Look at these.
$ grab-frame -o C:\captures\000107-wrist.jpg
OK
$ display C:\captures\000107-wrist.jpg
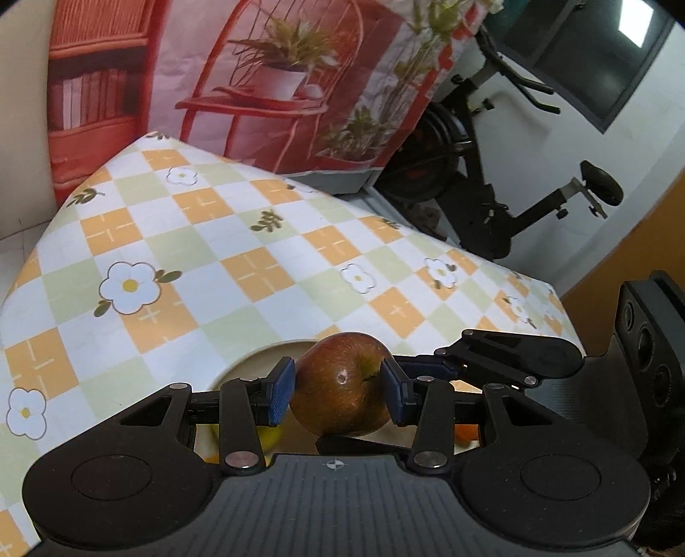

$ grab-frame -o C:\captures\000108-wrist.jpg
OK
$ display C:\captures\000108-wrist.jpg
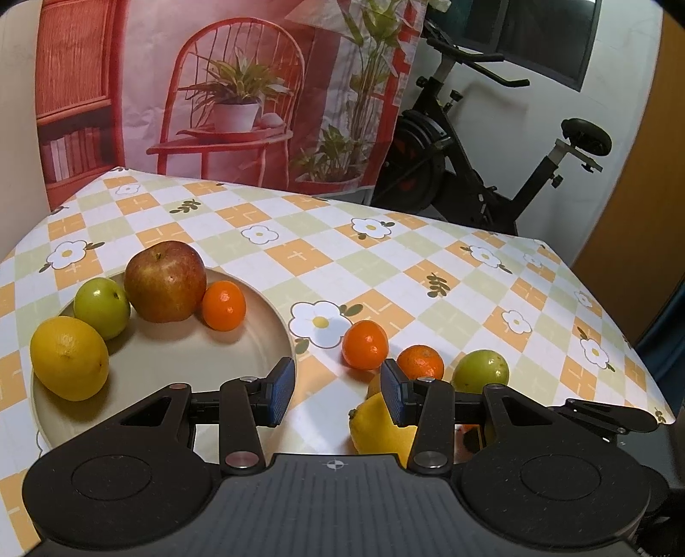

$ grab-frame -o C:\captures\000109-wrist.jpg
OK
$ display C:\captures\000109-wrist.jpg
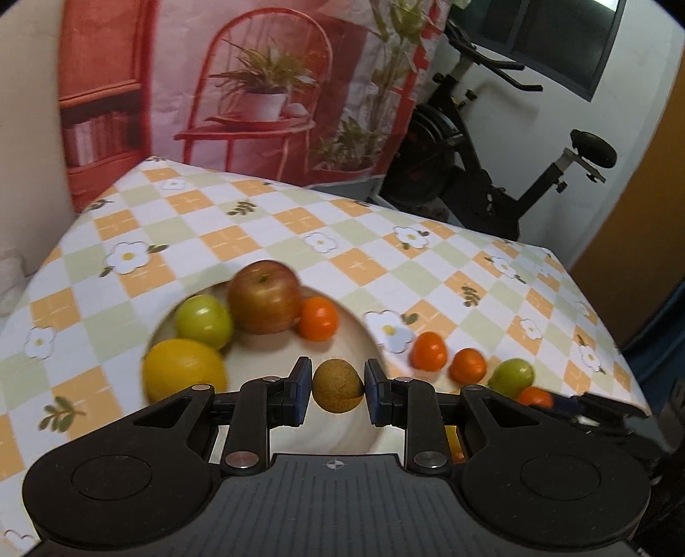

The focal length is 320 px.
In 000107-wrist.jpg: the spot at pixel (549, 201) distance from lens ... 100.4 cm
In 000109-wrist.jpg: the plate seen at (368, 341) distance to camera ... 28.3 cm
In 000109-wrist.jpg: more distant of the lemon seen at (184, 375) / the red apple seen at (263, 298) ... the red apple
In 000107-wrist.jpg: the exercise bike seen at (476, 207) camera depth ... 121.2 cm
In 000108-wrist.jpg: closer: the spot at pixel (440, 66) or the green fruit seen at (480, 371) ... the green fruit seen at (480, 371)
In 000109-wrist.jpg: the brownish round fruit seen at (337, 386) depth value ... 14.8 cm
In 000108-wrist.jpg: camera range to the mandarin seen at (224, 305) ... 22.8 cm
